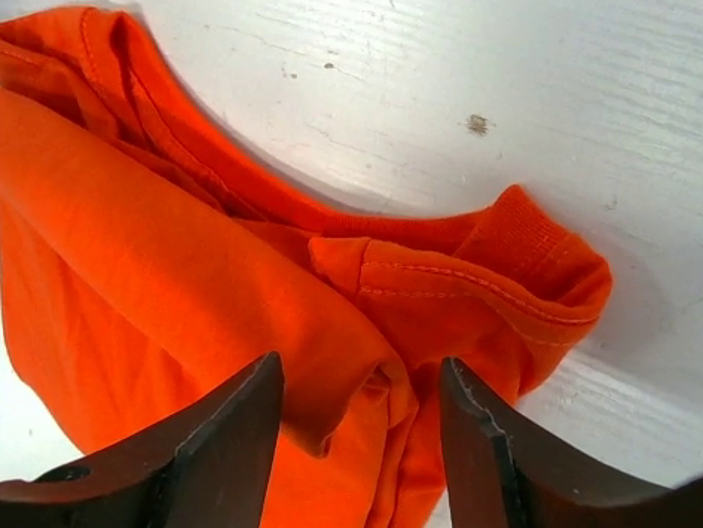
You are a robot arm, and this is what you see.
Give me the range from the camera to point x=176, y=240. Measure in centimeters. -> 18.8 cm, roughly.
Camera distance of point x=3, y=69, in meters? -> Its depth is about 0.268 m.
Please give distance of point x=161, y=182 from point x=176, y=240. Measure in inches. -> approx 1.2 in
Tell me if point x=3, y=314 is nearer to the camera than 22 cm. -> no
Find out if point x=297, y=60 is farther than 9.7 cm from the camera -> yes
